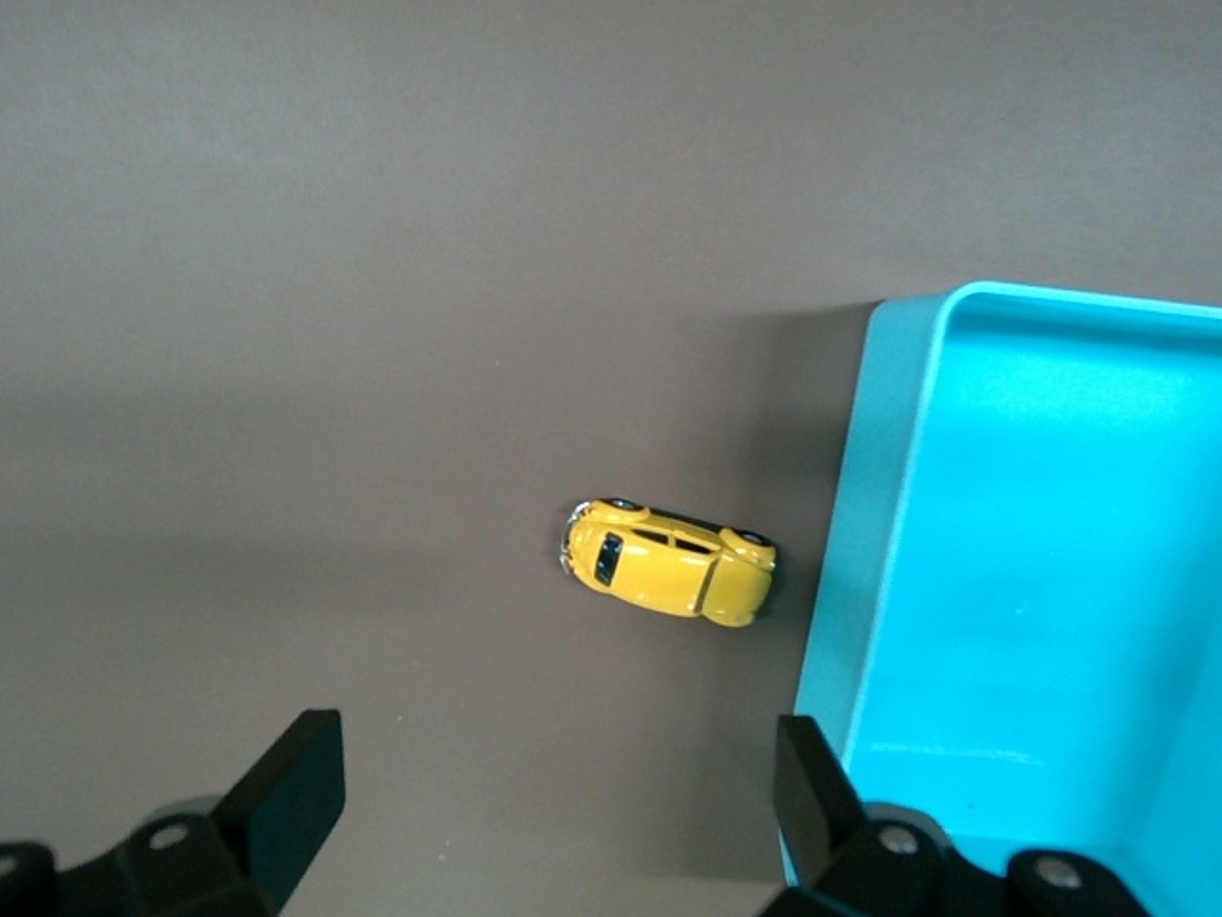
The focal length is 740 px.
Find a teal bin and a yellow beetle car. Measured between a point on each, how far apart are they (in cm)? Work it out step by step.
Teal bin: pixel (1012, 673), depth: about 40.8 cm
Yellow beetle car: pixel (663, 562), depth: about 35.3 cm
Gap in the image plane: about 21.0 cm
Depth gap = 40.8 - 35.3 = 5.5 cm
Total distance = sqrt(gap in the image plane^2 + depth gap^2) = sqrt(21.0^2 + 5.5^2) = 21.7 cm
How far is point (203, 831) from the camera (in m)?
0.108
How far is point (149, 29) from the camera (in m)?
0.321
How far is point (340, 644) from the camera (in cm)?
39.8
